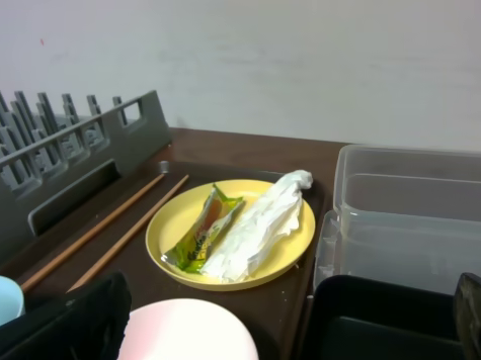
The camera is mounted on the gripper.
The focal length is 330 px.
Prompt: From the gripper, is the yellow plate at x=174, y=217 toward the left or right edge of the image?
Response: Left.

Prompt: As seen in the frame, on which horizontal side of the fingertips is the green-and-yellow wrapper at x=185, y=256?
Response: Left.

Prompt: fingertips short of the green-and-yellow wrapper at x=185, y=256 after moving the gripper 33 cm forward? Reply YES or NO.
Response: NO.

